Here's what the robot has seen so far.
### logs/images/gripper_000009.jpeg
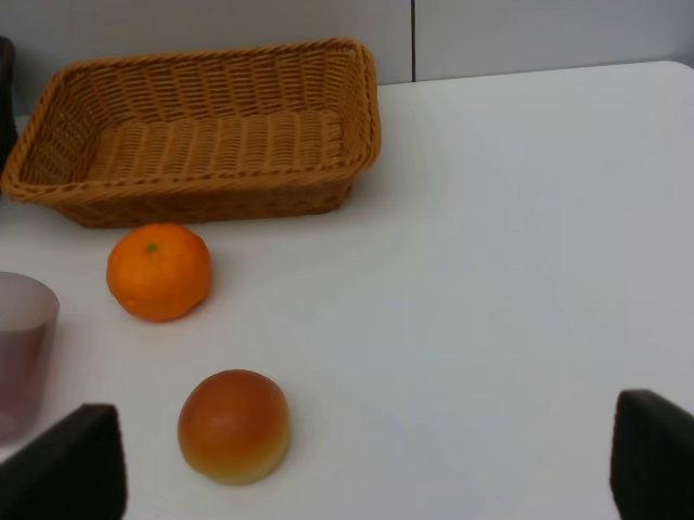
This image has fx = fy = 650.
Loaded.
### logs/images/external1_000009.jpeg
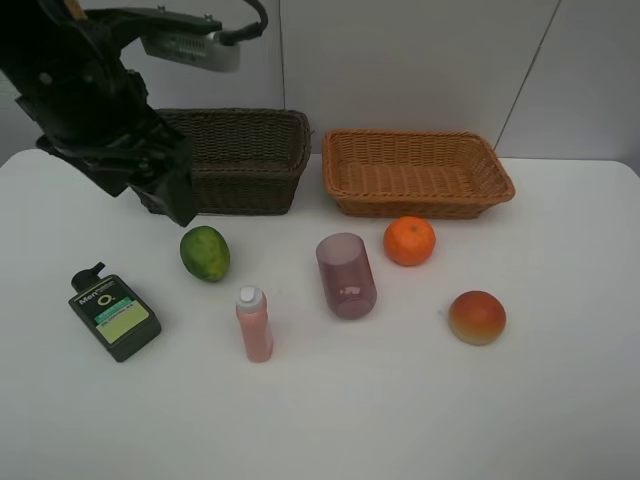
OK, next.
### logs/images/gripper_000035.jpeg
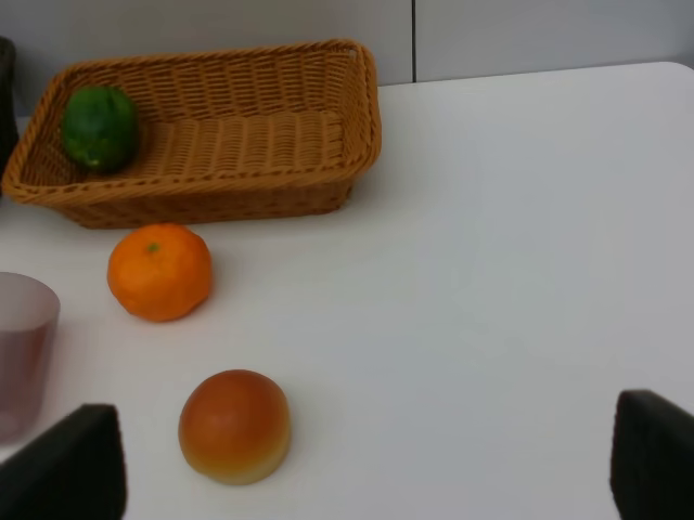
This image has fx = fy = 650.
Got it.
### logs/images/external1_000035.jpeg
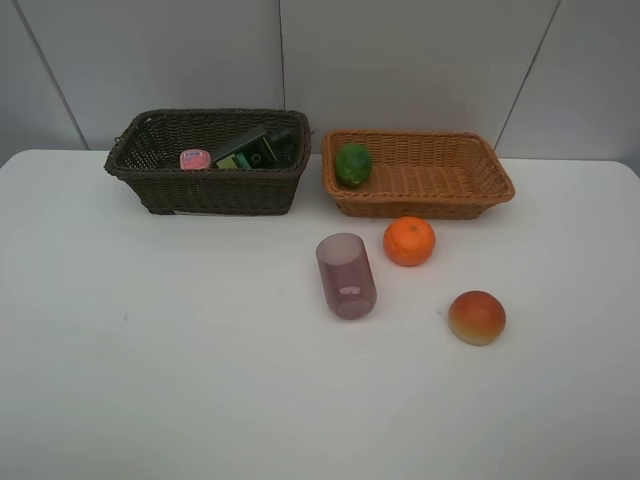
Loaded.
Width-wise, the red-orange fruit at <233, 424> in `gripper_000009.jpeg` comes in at 6 cm.
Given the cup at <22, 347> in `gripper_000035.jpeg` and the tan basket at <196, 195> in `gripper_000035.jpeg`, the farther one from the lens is the tan basket.
